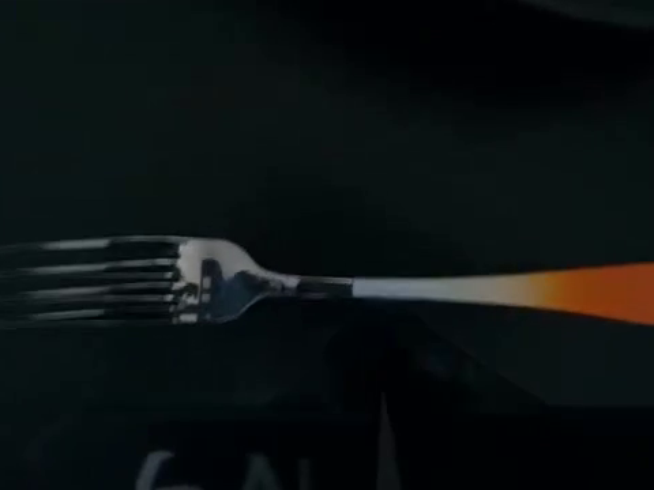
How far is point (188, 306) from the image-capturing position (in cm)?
11.2

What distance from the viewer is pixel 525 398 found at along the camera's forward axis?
0.061 m

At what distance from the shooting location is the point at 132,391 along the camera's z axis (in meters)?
0.115

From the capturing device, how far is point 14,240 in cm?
10.9

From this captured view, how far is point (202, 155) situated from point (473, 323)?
0.278ft

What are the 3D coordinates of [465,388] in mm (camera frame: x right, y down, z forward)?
(20, 21, 63)

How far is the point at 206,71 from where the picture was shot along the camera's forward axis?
111 millimetres

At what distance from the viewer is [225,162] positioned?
0.112m

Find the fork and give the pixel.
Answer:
(316, 286)

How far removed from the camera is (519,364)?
123 millimetres

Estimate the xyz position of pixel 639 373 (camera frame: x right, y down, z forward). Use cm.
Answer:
(9.4, 3.9, 12.6)

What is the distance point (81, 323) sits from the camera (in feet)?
0.365

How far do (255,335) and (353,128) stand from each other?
0.195 ft

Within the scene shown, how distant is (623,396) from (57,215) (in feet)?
0.538

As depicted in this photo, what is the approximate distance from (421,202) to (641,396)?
9.1cm
